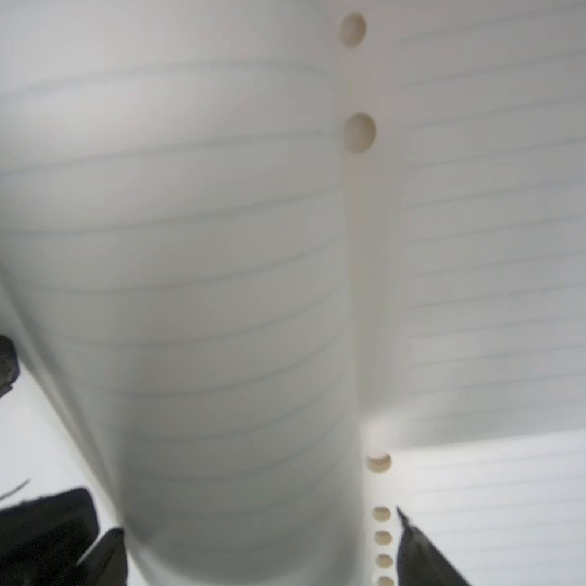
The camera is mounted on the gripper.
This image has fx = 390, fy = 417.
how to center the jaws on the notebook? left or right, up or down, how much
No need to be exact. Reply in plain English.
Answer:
You point straight at the notebook after moving 34 millimetres right and 61 millimetres up.
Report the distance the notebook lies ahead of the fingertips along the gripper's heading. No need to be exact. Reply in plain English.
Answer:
Ignoring sideways offset, the notebook is ahead of the fingertips along the approach axis by 34 millimetres.
